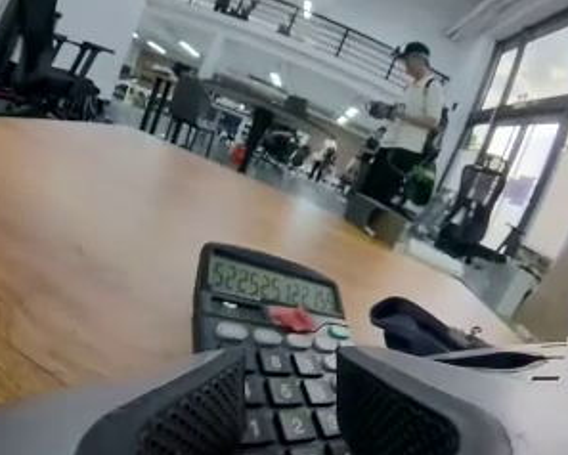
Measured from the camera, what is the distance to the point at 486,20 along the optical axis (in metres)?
3.98

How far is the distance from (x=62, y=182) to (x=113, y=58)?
5.00 metres

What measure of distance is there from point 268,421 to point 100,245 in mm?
187

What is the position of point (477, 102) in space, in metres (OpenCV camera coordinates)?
(3.758, -2.395, 4.692)

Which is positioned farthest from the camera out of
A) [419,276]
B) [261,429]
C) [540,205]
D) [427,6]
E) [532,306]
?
[427,6]

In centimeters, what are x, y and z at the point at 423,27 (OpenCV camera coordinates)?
(291.0, -413.3, 487.4)

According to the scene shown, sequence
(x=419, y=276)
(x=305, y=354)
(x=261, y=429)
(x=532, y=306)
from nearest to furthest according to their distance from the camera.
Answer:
(x=261, y=429), (x=305, y=354), (x=419, y=276), (x=532, y=306)

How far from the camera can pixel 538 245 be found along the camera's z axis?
8.721ft

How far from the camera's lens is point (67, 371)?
0.11m

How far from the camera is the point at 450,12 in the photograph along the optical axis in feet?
14.61

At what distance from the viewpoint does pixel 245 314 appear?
162mm

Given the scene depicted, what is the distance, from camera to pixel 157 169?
495mm

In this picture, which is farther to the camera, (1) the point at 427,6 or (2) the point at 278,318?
(1) the point at 427,6

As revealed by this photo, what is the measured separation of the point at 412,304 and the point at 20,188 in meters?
0.38

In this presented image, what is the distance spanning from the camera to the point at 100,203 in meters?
0.28

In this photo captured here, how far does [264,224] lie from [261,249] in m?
0.11

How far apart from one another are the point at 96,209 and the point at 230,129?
14.389ft

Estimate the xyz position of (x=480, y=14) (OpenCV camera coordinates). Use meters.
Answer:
(3.657, -3.904, 3.915)

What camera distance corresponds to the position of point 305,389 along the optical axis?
0.14 meters

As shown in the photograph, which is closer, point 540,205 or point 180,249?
point 180,249

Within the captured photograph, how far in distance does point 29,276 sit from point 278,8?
6.93m

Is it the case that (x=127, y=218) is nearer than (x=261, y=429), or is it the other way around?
(x=261, y=429)

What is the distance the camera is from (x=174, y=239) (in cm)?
28.2
